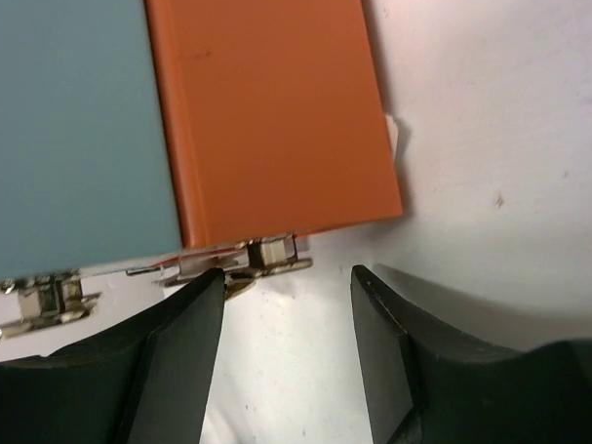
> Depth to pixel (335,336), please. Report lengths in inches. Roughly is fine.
Approximately 7 inches.
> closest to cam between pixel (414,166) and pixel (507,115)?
Pixel (507,115).
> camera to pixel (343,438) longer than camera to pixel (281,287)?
No.
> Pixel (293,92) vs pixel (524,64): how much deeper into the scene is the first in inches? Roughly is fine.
Approximately 1 inch.
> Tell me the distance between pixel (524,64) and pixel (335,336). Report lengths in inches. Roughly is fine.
Approximately 6 inches.
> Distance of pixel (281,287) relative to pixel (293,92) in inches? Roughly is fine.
Approximately 6 inches.
